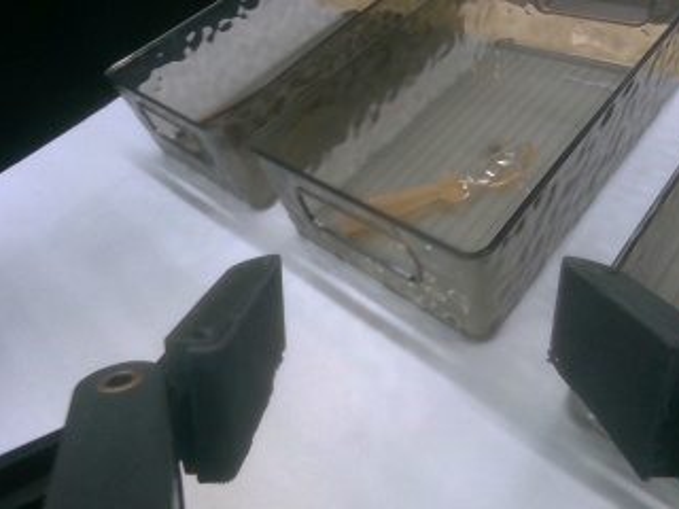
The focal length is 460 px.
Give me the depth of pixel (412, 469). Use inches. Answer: 8.1 inches
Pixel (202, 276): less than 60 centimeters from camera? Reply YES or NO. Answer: YES
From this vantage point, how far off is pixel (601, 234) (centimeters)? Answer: 24.9 centimeters
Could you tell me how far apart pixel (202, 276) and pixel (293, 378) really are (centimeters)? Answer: 10.6 centimeters
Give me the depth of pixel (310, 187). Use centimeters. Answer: 23.1 centimeters
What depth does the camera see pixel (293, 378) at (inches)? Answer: 9.8 inches
